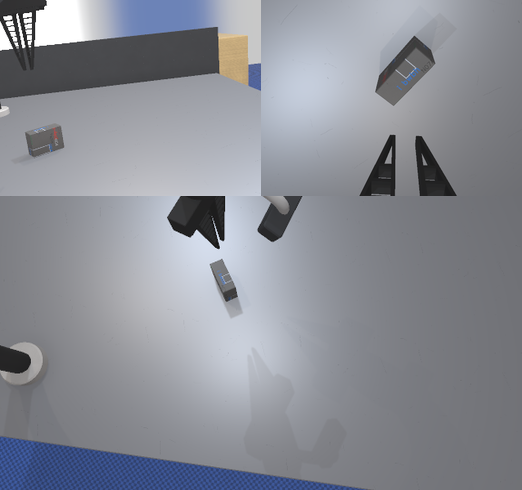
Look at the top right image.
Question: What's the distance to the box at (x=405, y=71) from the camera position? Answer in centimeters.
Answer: 27.5 cm.

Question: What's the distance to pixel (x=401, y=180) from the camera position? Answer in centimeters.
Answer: 42.6 cm.

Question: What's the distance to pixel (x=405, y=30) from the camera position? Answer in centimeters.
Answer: 30.7 cm.

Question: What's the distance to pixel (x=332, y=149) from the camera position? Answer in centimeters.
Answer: 40.1 cm.

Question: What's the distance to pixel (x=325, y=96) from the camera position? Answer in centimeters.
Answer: 35.6 cm.

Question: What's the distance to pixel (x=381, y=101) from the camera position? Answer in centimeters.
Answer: 35.5 cm.

